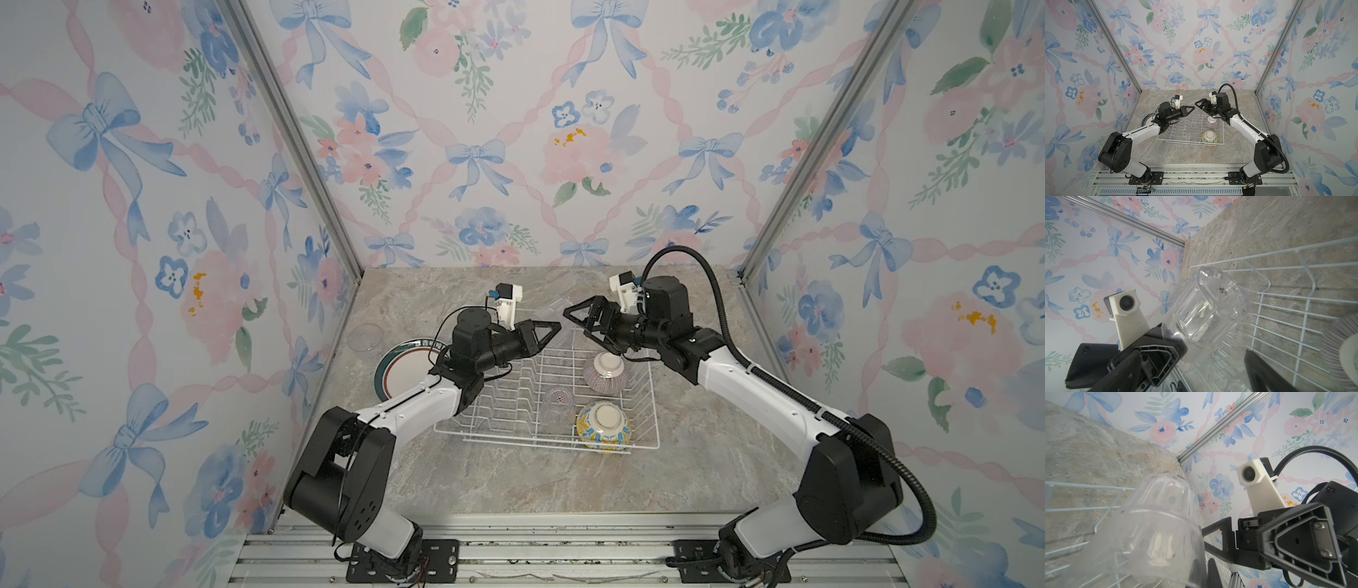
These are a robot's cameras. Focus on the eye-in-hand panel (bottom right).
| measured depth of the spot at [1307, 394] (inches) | 22.2 |
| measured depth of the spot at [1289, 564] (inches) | 3.5 |
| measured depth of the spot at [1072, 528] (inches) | 8.7 |
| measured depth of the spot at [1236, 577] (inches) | 25.8 |
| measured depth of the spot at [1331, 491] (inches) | 6.7 |
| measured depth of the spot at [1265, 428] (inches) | 25.0 |
